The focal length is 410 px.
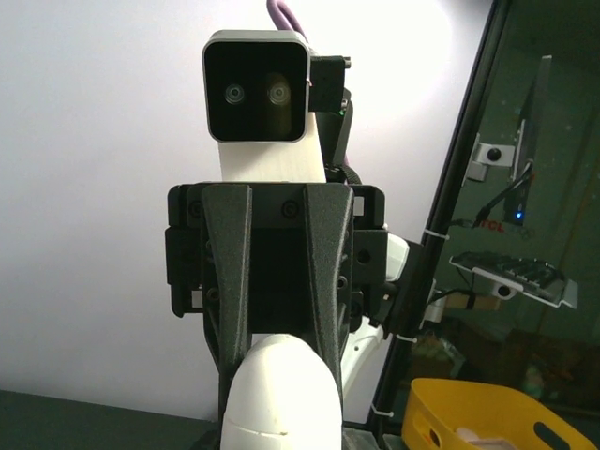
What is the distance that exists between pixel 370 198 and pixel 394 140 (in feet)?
1.816

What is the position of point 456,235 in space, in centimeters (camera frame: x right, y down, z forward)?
(102.3, 7.2, 272.7)

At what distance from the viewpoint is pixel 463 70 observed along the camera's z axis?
28.38 inches

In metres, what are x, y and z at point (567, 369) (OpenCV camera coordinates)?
(1.961, 1.064, 3.048)

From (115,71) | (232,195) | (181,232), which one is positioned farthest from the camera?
(115,71)

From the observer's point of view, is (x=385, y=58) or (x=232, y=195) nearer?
(x=232, y=195)

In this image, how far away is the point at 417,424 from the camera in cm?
75.2

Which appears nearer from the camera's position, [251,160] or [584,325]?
[251,160]

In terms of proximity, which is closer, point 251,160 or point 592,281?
point 251,160

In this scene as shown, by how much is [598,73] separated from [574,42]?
10.37 inches

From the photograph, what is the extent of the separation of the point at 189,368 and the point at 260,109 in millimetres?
670

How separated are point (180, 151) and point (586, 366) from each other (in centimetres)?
352.6

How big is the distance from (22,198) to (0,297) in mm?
175

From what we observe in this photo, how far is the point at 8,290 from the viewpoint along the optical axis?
2.158 feet

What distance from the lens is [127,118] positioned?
0.644m

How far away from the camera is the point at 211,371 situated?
0.745m

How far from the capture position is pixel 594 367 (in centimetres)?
307.9

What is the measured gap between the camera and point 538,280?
27.61 inches

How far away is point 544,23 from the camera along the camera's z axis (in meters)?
2.555

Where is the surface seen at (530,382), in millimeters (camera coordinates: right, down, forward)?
(1678, 1155, 3023)

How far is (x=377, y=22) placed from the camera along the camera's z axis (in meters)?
0.682

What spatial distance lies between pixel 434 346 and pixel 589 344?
1143 millimetres

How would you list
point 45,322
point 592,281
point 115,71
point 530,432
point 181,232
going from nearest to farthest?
1. point 181,232
2. point 115,71
3. point 45,322
4. point 530,432
5. point 592,281
